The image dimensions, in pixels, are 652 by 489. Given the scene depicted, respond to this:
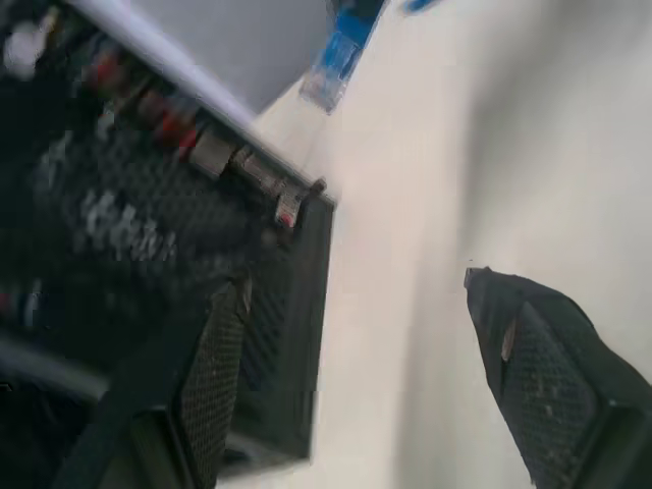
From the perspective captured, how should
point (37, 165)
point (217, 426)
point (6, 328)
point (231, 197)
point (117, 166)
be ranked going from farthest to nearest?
point (231, 197) > point (117, 166) > point (37, 165) > point (6, 328) > point (217, 426)

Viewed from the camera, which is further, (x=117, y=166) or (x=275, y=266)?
(x=275, y=266)

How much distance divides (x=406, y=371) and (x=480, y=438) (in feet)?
0.14

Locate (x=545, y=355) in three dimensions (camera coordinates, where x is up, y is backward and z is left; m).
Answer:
(-0.018, -0.067, -0.037)

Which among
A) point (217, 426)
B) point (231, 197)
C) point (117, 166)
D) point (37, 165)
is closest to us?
point (217, 426)

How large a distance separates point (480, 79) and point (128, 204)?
22.3 cm

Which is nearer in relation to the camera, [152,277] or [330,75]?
[330,75]

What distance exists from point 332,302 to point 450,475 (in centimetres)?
12.1

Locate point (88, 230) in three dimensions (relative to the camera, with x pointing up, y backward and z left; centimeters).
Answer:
(0.6, -15.9, 9.5)

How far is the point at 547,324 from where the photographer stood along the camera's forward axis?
0.07 meters

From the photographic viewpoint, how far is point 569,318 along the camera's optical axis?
70 millimetres

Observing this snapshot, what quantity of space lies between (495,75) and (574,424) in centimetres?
24.1

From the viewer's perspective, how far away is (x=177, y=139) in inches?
8.39

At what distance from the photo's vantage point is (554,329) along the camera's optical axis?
0.220 feet

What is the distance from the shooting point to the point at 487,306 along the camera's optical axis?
90mm

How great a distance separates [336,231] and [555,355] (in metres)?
0.22

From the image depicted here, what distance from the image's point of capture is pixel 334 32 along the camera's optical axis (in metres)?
0.12

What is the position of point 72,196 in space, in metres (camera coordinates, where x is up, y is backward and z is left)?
(0.020, -0.161, 0.102)

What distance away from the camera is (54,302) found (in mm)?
136

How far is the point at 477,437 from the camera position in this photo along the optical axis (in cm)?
12.5

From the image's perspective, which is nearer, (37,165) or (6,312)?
(6,312)

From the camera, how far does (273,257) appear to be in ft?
0.74

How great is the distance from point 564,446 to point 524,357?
0.052 feet
